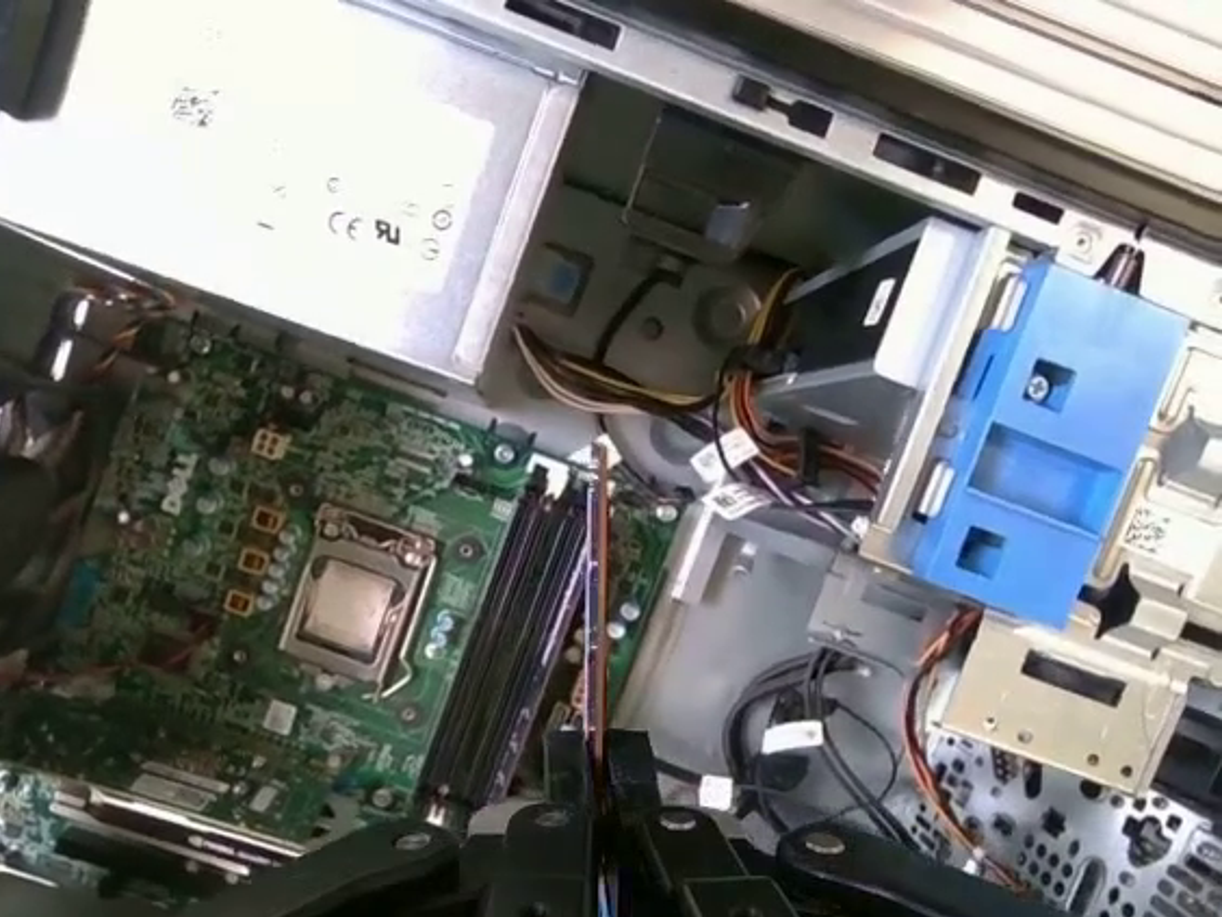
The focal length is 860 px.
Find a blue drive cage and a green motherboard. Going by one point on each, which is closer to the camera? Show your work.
Blue drive cage: at (1056, 395), depth: about 21.0 cm
Green motherboard: at (295, 532), depth: about 35.6 cm
Compare the depths: 21.0 < 35.6
Closer: blue drive cage
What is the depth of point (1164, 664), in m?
0.223
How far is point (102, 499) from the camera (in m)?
0.355
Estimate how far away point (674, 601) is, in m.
0.380
